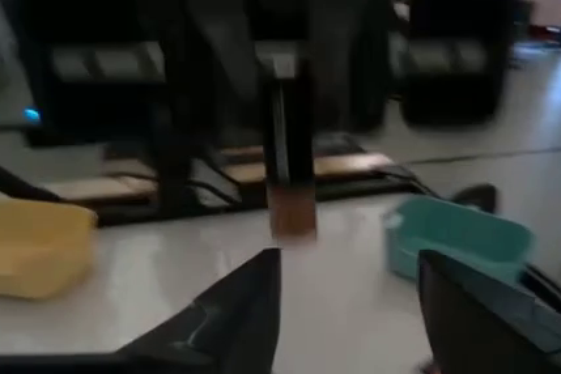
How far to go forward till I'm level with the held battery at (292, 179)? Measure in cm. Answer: 0.5 cm
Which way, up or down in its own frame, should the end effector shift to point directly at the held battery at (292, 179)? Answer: up
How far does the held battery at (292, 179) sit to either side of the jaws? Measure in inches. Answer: 0.6 in left
